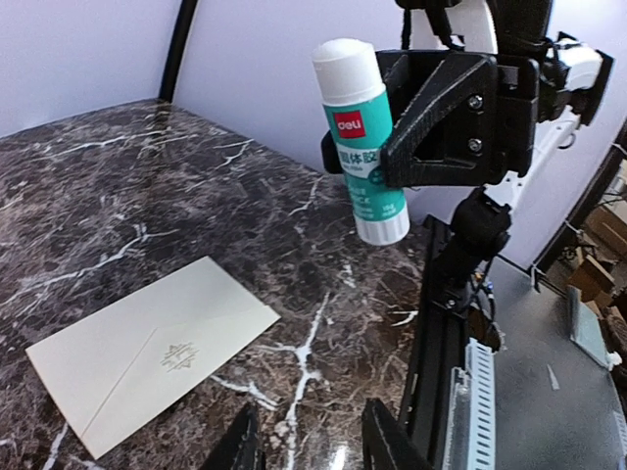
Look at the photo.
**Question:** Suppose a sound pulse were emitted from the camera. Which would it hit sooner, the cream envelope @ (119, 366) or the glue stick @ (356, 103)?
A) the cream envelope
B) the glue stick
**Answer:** B

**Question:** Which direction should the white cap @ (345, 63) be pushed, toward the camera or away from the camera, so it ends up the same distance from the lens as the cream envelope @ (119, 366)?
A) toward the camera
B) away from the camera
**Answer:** B

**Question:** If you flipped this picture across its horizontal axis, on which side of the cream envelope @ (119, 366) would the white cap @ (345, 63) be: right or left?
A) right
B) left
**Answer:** A

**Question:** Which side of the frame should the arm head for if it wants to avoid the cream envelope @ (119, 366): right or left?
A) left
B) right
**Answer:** B

